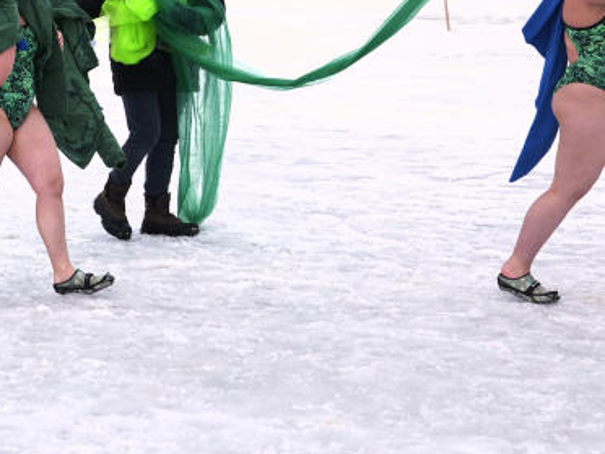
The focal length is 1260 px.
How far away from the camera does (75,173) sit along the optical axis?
314 inches

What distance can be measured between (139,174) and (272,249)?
237 cm

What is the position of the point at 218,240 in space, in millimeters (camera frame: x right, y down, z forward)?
(-416, 65, 6273)

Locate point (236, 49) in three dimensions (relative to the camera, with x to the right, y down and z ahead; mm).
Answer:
(-802, -2167, 15414)

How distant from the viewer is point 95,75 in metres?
13.5

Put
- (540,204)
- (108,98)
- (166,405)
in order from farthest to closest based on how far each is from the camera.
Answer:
(108,98) > (540,204) > (166,405)

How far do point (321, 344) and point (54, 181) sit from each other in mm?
1290

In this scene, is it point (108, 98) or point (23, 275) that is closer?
point (23, 275)

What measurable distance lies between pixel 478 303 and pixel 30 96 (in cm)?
200

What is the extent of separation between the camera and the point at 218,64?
238 inches

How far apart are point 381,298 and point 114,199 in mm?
1645

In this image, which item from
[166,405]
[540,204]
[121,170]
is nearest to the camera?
[166,405]

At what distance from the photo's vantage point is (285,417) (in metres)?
4.01

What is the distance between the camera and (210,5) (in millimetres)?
6032

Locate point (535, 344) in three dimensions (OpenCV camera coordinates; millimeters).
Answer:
(835, 421, 4782)

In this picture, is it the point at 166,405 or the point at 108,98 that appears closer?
the point at 166,405

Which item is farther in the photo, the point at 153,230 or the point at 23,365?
the point at 153,230

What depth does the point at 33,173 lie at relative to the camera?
508 centimetres

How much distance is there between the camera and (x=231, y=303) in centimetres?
521

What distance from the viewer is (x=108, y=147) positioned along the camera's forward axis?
18.1 ft

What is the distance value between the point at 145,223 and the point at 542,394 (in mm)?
2714

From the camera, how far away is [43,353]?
14.9 feet

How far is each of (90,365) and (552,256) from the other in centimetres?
254
